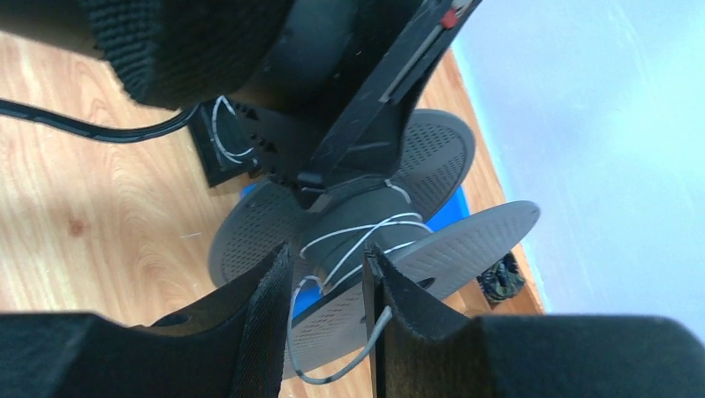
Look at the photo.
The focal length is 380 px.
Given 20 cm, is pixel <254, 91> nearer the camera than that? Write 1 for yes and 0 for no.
1
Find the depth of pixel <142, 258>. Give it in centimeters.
38.5
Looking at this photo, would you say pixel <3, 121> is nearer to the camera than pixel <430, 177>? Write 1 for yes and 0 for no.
0
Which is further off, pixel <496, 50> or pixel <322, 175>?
pixel <496, 50>
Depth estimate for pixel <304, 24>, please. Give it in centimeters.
10.1
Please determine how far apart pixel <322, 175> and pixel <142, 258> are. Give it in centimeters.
33.0
